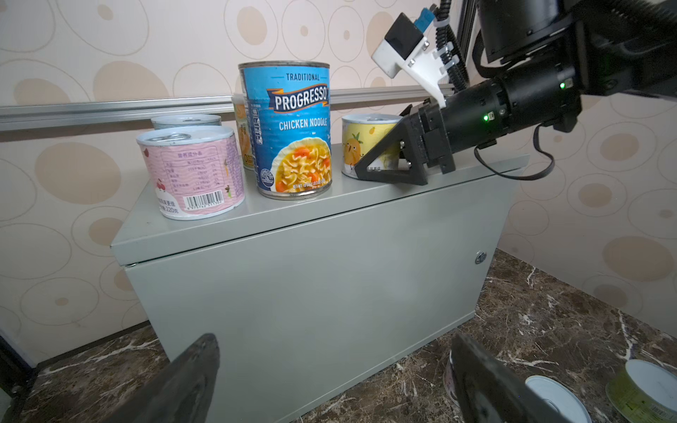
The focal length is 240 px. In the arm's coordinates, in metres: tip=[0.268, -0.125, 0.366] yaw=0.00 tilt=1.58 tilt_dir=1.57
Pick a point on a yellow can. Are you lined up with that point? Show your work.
Yellow can: at (365, 128)
Going straight down, the gripper lands: below the picture
Error right in the picture ≈ 0.037 m
Error up in the picture ≈ 0.211 m
Picture right, in the arm's axes = (cos(yaw), sin(yaw)) = (cos(0.00), sin(0.00)) = (1.000, 0.000)
Picture up, in the arm's axes = (-sin(yaw), cos(yaw)) = (0.000, 1.000)
Move = error right × picture right + error up × picture up = 0.037 × (1.000, 0.000) + 0.211 × (0.000, 1.000) = (0.037, 0.211) m
Goal = tip + move = (0.268, -0.125) + (0.037, 0.211) = (0.305, 0.086) m
Distance to move = √(0.037² + 0.211²) = 0.214 m
Lined up (within 0.02 m)? 0.214 ≥ 0.02, so no
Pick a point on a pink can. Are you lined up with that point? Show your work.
Pink can: at (194, 163)
Going straight down, the gripper lands: below the picture
Error right in the picture ≈ -0.109 m
Error up in the picture ≈ 0.123 m
Picture right, in the arm's axes = (cos(yaw), sin(yaw)) = (cos(0.00), sin(0.00)) = (1.000, 0.000)
Picture up, in the arm's axes = (-sin(yaw), cos(yaw)) = (0.000, 1.000)
Move = error right × picture right + error up × picture up = -0.109 × (1.000, 0.000) + 0.123 × (0.000, 1.000) = (-0.109, 0.123) m
Goal = tip + move = (0.268, -0.125) + (-0.109, 0.123) = (0.159, -0.002) m
Distance to move = √((-0.109)² + 0.123²) = 0.164 m
Lined up (within 0.02 m)? 0.164 ≥ 0.02, so no
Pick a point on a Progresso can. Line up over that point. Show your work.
Progresso can: at (285, 85)
Going straight down, the gripper lands: below the picture
Error right in the picture ≈ -0.037 m
Error up in the picture ≈ 0.155 m
Picture right, in the arm's axes = (cos(yaw), sin(yaw)) = (cos(0.00), sin(0.00)) = (1.000, 0.000)
Picture up, in the arm's axes = (-sin(yaw), cos(yaw)) = (0.000, 1.000)
Move = error right × picture right + error up × picture up = -0.037 × (1.000, 0.000) + 0.155 × (0.000, 1.000) = (-0.037, 0.155) m
Goal = tip + move = (0.268, -0.125) + (-0.037, 0.155) = (0.231, 0.030) m
Distance to move = √((-0.037)² + 0.155²) = 0.159 m
Lined up to begin with (within 0.02 m)? 0.159 ≥ 0.02, so no
